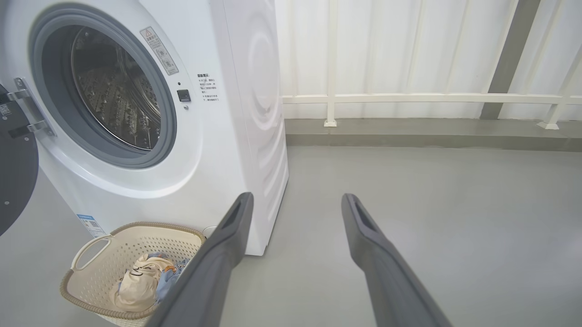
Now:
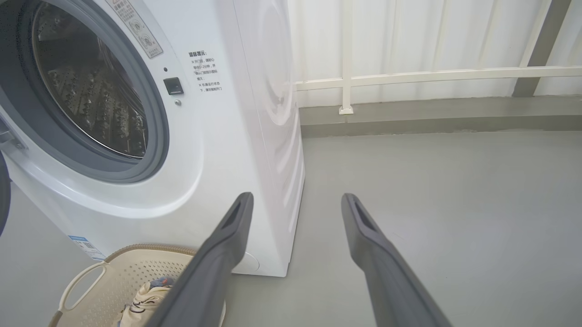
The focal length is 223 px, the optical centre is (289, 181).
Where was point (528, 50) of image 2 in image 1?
[489, 79]
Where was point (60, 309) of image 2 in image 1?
[72, 268]
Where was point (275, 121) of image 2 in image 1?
[260, 127]
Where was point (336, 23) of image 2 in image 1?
[324, 47]
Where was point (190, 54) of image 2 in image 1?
[198, 75]
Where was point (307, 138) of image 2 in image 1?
[293, 145]
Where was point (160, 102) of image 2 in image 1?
[172, 106]
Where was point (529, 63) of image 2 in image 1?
[489, 90]
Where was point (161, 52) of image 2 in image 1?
[177, 71]
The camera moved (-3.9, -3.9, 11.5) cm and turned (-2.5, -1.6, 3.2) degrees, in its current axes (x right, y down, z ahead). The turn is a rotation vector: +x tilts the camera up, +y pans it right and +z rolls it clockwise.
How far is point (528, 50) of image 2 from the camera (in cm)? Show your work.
Match in image 1: (489, 79)
Lens distortion: too large to triangulate
Estimated depth: about 88.4 cm
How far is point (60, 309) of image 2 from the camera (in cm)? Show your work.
Match in image 1: (72, 268)
Lens distortion: too large to triangulate
Estimated depth: about 40.4 cm
